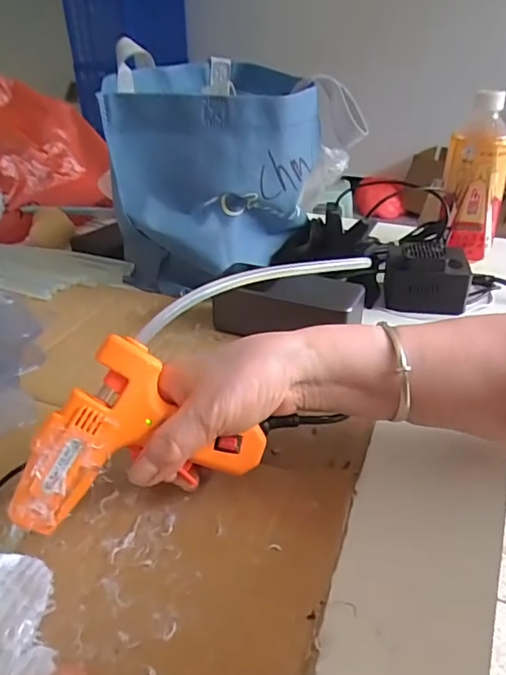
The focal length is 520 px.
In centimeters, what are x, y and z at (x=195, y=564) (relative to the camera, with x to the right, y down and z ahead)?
(-3.1, 12.2, 27.9)

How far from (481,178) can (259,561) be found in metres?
0.486

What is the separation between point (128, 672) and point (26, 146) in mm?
845

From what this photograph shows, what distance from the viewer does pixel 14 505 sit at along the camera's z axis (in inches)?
10.75

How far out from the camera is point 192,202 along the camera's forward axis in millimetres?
514

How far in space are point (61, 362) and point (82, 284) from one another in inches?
6.14

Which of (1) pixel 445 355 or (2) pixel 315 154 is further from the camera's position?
(2) pixel 315 154

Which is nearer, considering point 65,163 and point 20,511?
point 20,511

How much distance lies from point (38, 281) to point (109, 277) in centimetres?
7.7

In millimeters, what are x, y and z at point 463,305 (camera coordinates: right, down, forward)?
(208, -31, 515)

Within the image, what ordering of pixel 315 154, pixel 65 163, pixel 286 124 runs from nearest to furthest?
pixel 286 124 → pixel 315 154 → pixel 65 163

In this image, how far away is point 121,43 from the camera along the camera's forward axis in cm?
53.3

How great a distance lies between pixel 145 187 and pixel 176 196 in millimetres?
31

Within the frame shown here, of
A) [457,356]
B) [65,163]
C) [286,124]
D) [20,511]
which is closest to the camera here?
[20,511]

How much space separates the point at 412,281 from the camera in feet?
1.682

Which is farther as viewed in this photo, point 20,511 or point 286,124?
point 286,124

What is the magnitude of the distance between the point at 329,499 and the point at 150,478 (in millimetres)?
112

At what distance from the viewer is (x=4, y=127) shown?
0.859 m

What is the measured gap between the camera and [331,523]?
30.4 cm

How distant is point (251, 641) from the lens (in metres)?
0.247

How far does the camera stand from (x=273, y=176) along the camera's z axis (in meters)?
0.500

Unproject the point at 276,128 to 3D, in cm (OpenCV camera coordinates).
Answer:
(2.1, -18.8, 46.7)

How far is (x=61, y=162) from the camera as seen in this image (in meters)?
0.899
